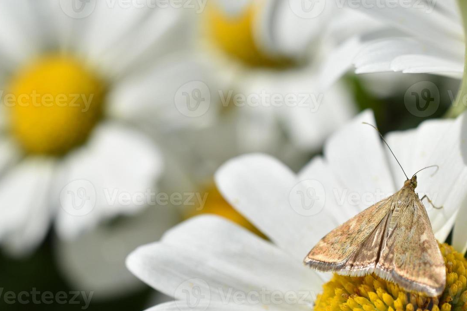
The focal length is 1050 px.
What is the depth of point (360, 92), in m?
0.170
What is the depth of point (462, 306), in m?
0.115
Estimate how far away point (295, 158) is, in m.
0.185
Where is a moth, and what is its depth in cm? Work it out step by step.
Pixel: (386, 243)
Edge pixels: (313, 247), (437, 242)
Size in pixels = √((437 − 313)² + (247 − 242)²) = 124 px
Physical size ≈ 1.4 cm
Distance from the camera = focal length × physical size ÷ size in pixels = 1050 × 1.4 ÷ 124 = 11.9 cm
